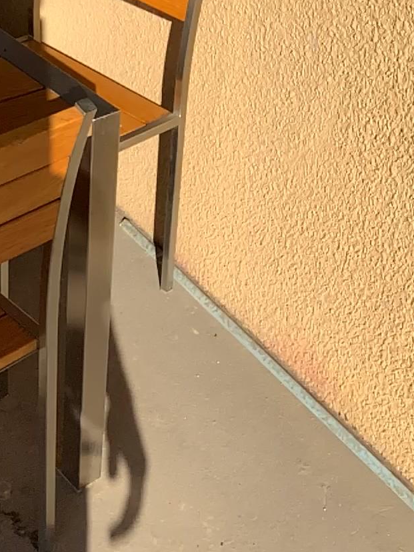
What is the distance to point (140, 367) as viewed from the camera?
2.15 metres

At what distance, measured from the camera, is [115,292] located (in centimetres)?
234

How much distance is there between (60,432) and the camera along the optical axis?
5.89 feet

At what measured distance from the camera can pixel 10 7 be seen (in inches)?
103

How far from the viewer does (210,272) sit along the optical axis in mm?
2287

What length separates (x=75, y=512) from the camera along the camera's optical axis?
183 centimetres

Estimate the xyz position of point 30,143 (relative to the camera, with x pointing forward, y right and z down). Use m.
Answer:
(1.22, -0.20, -0.15)

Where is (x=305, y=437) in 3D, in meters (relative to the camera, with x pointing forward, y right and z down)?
(2.03, 0.18, 0.30)

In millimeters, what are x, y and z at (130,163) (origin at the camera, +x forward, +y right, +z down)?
(2448, -177, -261)

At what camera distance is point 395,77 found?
1.65 meters

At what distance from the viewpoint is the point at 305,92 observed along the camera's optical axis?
1836mm

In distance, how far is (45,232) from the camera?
4.57 ft
